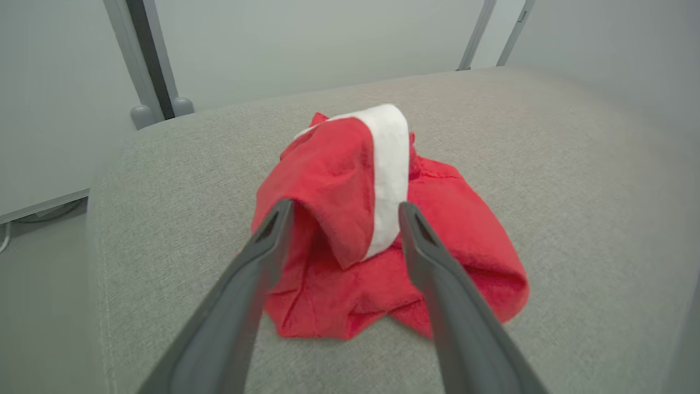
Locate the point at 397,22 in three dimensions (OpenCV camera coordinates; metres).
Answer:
(0.146, -0.511, 0.774)

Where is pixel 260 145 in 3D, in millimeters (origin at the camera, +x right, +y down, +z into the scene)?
(-93, -54, 285)

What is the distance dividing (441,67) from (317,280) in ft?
3.595

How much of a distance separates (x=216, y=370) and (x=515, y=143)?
38.4 cm

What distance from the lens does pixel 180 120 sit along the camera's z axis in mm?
327

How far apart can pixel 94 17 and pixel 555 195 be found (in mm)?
719

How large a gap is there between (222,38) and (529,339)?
0.691 meters

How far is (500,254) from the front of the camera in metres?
0.154

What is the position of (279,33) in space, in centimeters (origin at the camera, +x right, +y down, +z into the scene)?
(-15.8, -37.7, 61.1)

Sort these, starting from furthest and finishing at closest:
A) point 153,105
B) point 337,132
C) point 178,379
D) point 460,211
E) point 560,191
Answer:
point 153,105 > point 560,191 > point 460,211 > point 337,132 > point 178,379

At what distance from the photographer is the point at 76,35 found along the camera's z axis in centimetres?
41.3

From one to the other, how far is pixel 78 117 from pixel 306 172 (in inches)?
24.71

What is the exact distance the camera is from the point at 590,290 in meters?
0.204

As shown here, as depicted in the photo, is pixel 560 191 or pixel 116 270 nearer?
pixel 116 270

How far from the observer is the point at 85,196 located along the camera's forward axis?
22.54 inches

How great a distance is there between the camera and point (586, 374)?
16.3 cm

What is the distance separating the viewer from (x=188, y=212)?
0.721 ft

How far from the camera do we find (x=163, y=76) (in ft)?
1.756

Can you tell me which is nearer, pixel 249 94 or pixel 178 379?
pixel 178 379

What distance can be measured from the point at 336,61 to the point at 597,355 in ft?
2.578

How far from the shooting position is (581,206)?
0.270 m

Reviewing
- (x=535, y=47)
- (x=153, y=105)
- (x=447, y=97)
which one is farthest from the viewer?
(x=535, y=47)

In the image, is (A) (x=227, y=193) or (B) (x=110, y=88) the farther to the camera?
(B) (x=110, y=88)
